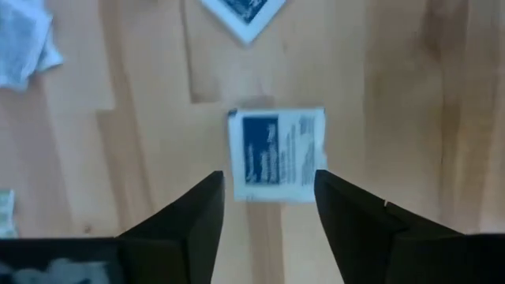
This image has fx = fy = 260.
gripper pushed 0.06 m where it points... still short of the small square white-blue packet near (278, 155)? no
